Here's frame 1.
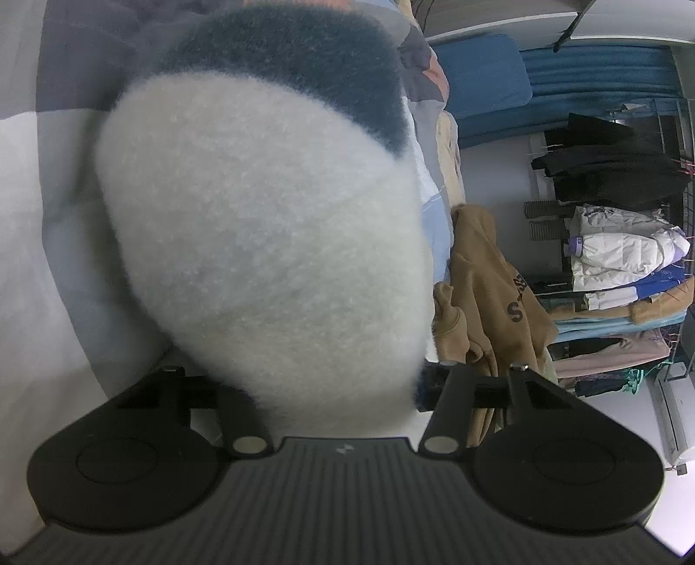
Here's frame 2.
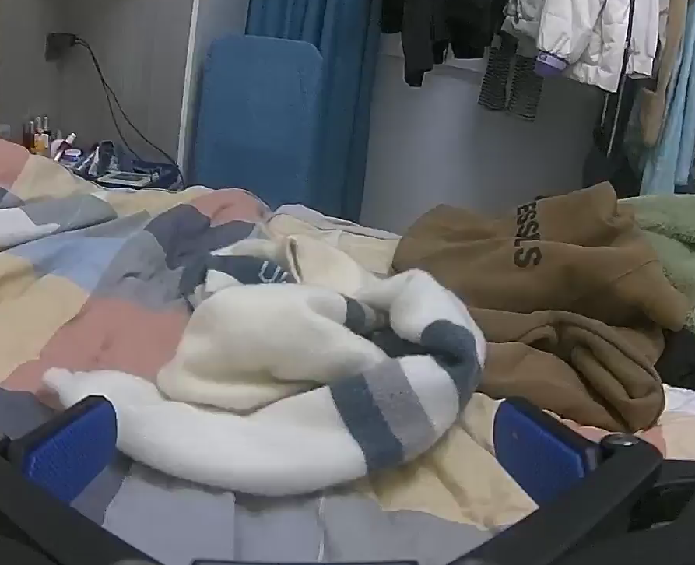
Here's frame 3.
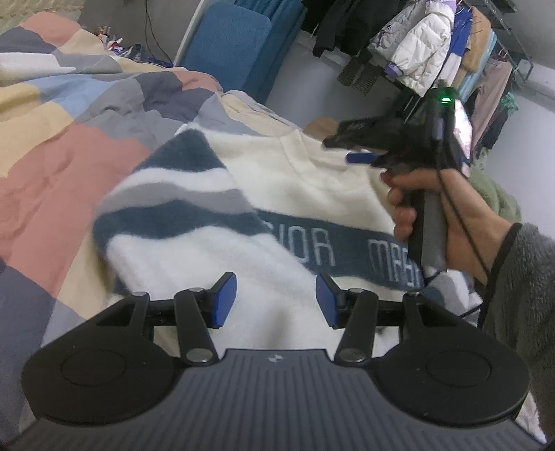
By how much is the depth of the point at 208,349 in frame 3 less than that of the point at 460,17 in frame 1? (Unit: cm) 105.1
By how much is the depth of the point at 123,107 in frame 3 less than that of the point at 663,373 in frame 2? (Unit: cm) 40.9
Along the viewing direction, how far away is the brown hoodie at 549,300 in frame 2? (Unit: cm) 82.2
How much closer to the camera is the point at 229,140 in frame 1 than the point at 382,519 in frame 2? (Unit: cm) 44.4
